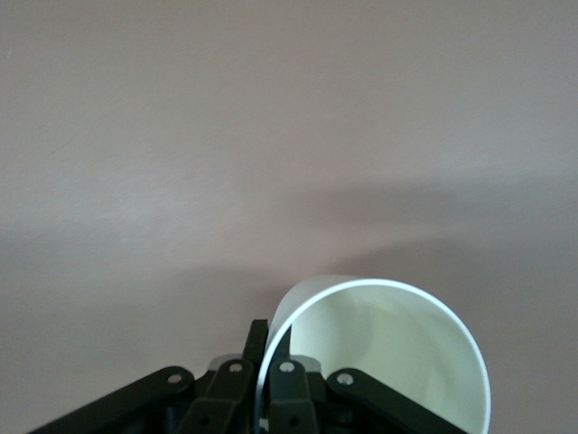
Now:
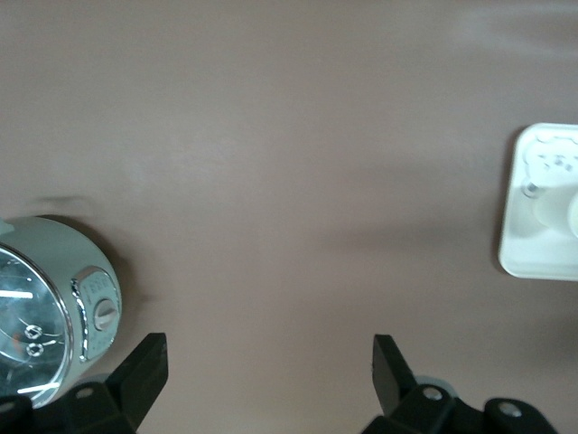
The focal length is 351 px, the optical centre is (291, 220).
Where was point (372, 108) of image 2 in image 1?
[363, 70]
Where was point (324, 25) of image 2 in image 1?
out of view
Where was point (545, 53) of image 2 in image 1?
out of view
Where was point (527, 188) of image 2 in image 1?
out of view
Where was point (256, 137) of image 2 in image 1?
[134, 139]
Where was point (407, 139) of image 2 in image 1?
[437, 127]
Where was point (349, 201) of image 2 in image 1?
[330, 255]
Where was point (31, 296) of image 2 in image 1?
out of view
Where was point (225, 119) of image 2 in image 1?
[70, 107]
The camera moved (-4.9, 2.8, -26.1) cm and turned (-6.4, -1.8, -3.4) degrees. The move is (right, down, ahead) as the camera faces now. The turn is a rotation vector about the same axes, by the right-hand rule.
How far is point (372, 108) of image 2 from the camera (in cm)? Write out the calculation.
Match in image 1: (363, 70)
Lens distortion: small
Corrected for the turn = (363, 70) rotated by (6.4, 1.8, 3.4) degrees = (390, 25)
Parallax in y = 25 - 108 = -83 px
Pixels from centre = 25 - 220 = -195 px
Depth = (focal length × move down - pixels from centre × move ahead) / parallax = (351 × 2.8 - (-195) × (-26.1)) / (-83) = (982.8 - 5089.5) / (-83) = -4106.7 / (-83) = 49.5 cm
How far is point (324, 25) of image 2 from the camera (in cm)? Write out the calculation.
Match in image 1: out of view, so can't triangulate
Depth by eye ≈ 48.0 cm
